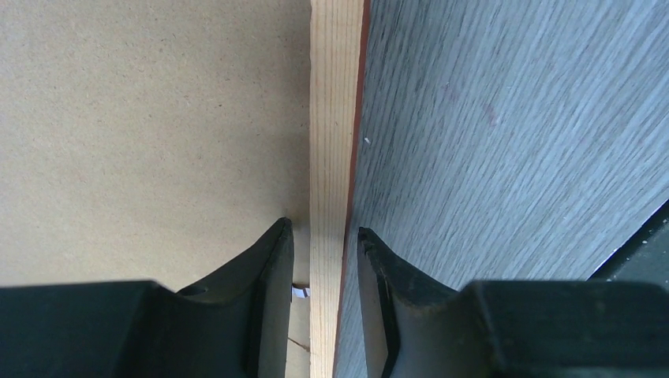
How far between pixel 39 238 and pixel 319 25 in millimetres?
226

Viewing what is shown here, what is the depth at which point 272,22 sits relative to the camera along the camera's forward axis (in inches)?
4.06

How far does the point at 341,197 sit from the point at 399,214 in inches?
1.35

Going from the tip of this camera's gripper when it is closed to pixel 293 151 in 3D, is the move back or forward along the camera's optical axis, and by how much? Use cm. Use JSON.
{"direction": "back", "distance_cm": 1.9}

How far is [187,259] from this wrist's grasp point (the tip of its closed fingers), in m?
0.09

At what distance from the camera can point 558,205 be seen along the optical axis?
0.13m

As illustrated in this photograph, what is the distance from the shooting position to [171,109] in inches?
5.10

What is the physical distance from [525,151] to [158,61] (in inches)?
5.18

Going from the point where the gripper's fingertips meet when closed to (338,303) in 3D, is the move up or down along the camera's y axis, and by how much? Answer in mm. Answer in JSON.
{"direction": "down", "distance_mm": 37}

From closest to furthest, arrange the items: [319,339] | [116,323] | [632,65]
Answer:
[116,323]
[632,65]
[319,339]

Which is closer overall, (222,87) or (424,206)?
(222,87)

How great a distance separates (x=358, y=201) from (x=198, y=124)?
72mm

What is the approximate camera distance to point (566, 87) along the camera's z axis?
10.4 cm

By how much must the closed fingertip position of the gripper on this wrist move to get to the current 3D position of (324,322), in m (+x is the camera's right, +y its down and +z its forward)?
(-0.002, 0.051, 0.028)

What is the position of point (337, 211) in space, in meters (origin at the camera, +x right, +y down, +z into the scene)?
(0.001, 0.008, 0.130)

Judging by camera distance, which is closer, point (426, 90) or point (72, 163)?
point (426, 90)

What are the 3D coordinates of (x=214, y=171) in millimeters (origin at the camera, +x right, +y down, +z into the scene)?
(-51, -8, 146)

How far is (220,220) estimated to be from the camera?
16.4cm

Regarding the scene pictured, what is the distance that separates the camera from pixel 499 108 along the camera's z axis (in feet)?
0.37

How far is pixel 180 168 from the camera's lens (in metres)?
0.15

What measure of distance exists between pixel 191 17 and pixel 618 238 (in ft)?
0.57

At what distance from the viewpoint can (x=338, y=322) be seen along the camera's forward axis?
18.1cm

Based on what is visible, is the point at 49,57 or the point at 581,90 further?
the point at 49,57

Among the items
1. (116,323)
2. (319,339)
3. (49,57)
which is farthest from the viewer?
(319,339)

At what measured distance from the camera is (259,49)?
108mm

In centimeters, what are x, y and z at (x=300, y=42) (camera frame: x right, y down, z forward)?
(-1.0, -4.5, 10.4)
